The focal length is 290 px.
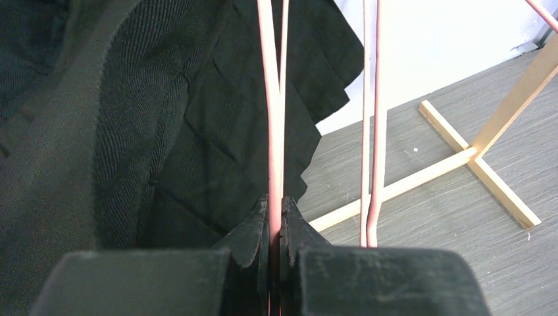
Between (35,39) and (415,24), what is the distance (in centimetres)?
50.0

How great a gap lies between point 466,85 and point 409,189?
0.912ft

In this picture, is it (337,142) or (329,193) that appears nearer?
(329,193)

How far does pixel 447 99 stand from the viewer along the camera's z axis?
57.8 centimetres

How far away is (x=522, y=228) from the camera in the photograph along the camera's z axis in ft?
1.437

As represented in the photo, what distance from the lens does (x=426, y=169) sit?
484mm

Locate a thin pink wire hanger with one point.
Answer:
(271, 131)

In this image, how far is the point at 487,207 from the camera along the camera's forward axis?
46.2 centimetres

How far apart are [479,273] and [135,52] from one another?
516 millimetres

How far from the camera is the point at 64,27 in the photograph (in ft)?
0.613

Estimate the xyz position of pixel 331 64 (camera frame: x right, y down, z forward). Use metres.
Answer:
(0.066, -0.117, 0.350)

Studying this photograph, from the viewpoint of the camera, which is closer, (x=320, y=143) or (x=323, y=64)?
(x=323, y=64)

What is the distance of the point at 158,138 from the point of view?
0.117m

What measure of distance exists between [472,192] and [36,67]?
1.904ft

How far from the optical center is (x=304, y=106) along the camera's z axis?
34.7cm

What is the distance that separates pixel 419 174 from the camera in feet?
1.588

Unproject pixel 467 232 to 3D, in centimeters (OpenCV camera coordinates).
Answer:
(30.0, 11.5, 44.8)

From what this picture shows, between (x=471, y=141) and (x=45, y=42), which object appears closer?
(x=45, y=42)
